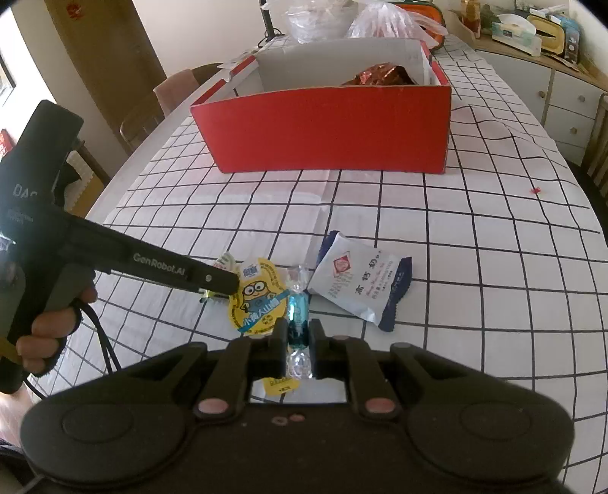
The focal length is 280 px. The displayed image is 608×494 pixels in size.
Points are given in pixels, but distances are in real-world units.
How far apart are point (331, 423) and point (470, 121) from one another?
42.5 cm

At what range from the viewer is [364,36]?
46.7cm

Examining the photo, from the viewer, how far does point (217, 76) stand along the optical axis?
0.699 metres

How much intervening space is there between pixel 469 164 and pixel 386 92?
14.1cm

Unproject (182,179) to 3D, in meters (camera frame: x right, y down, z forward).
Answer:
(-0.166, -0.112, 0.372)

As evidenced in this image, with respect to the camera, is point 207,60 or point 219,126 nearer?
point 219,126

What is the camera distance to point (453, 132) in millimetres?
307

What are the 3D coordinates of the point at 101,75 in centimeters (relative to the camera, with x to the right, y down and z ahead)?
(-151.0, -140.5, 142.9)

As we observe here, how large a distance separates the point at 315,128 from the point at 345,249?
12.9 cm

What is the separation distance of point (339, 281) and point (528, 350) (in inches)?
6.35

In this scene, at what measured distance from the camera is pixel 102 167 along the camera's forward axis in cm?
168.3

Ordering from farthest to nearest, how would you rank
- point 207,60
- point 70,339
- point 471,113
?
point 207,60 → point 471,113 → point 70,339

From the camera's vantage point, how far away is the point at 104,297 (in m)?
0.277

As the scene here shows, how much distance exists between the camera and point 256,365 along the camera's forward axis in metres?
0.088

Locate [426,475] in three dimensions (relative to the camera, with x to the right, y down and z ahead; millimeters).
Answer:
(22, 38, 34)

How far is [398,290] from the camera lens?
201mm

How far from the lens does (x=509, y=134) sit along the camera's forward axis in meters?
0.277

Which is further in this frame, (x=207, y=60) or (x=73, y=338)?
(x=207, y=60)

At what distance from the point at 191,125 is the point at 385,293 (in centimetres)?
49.5

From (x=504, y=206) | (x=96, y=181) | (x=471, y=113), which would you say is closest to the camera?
(x=504, y=206)

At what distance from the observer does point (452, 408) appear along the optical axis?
0.164ft

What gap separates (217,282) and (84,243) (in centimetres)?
9.2

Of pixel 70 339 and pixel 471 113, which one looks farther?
pixel 471 113
